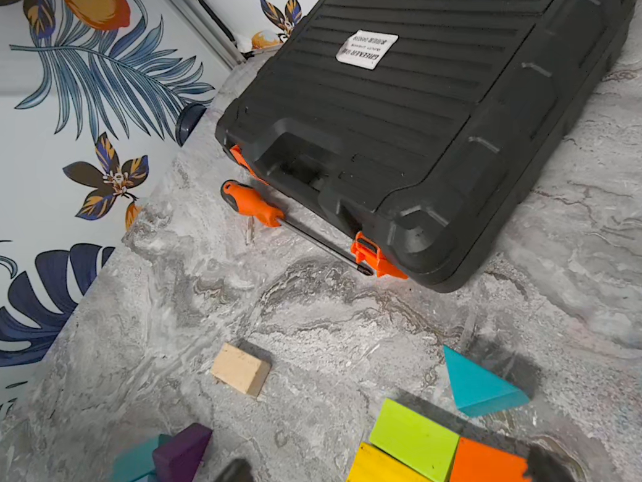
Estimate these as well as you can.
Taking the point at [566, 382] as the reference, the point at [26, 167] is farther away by 45.1 centimetres.
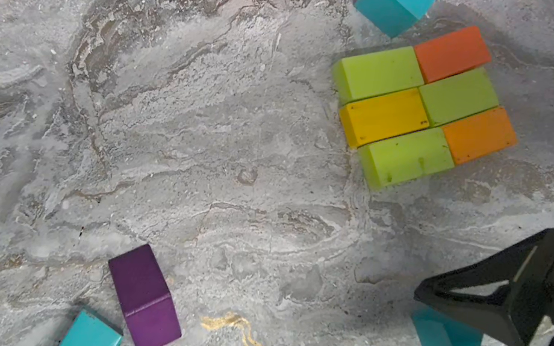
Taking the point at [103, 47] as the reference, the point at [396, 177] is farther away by 4.6 centimetres.
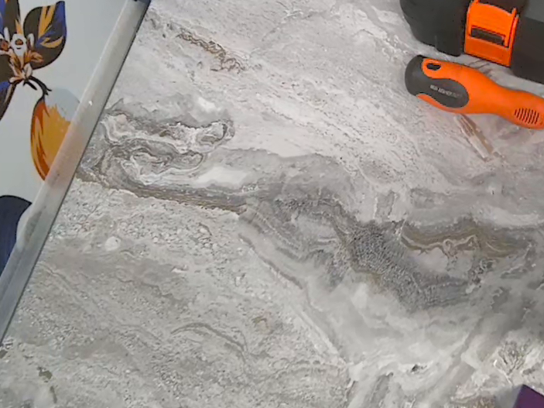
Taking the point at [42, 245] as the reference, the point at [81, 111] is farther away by 9.1 centimetres.
